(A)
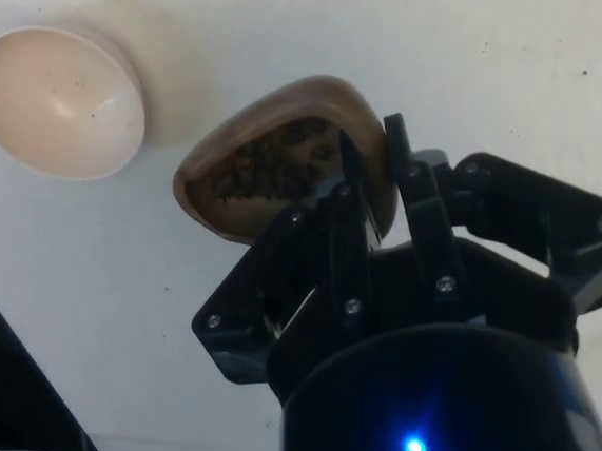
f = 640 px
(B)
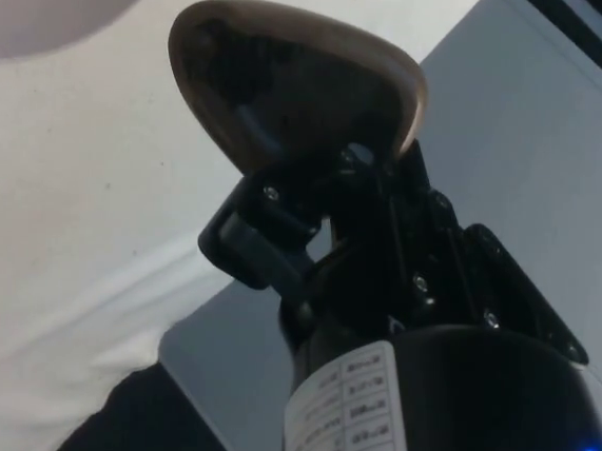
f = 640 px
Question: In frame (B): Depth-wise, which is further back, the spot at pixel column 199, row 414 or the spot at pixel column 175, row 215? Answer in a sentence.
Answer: From the camera's viewpoint, the farther of the spot at pixel column 199, row 414 and the spot at pixel column 175, row 215 is the spot at pixel column 199, row 414.

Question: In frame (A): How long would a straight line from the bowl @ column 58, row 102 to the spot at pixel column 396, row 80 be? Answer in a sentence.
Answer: The vector from the bowl @ column 58, row 102 to the spot at pixel column 396, row 80 has a length of 10.3 inches.

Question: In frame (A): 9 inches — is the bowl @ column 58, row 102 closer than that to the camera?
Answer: nope

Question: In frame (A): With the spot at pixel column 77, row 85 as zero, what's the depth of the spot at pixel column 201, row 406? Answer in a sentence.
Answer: The range offset of the spot at pixel column 201, row 406 beyond the spot at pixel column 77, row 85 is 9.2 inches.

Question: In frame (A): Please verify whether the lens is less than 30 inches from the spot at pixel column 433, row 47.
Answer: yep

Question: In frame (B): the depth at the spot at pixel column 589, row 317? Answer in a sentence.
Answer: Looking through the camera, the spot at pixel column 589, row 317 is about 51.4 inches away.

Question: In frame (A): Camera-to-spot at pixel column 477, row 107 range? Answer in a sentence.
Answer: The depth of the spot at pixel column 477, row 107 is 19.1 inches.

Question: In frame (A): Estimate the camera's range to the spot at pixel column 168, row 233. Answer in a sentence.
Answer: Measured from the camera, the spot at pixel column 168, row 233 is 23.0 inches away.

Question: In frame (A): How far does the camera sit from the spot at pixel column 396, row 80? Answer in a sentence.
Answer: The scene depth at the spot at pixel column 396, row 80 is 18.8 inches.

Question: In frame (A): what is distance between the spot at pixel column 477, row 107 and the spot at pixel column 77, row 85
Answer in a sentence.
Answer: The direct distance between the spot at pixel column 477, row 107 and the spot at pixel column 77, row 85 works out to 12.0 inches.

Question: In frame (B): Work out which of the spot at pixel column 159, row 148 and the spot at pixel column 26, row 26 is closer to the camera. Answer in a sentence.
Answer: Between the spot at pixel column 159, row 148 and the spot at pixel column 26, row 26, the one that comes first in depth is the spot at pixel column 26, row 26.

